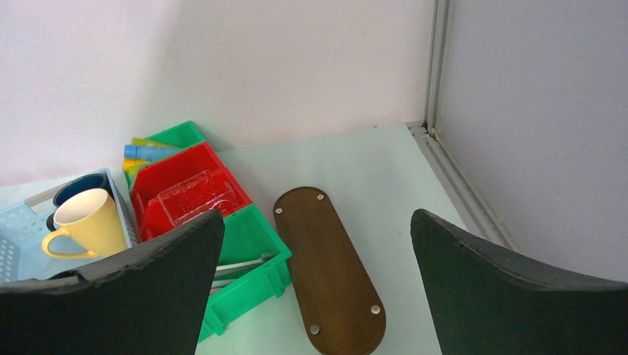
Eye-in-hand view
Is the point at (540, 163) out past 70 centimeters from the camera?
nope
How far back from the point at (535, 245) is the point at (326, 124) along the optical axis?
I'd say 31.6 centimeters.
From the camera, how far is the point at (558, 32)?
The point at (558, 32) sits about 36.1 centimeters away.
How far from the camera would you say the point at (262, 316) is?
The camera is 43.6 centimeters from the point at (262, 316).
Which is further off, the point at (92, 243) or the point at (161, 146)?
The point at (161, 146) is farther.
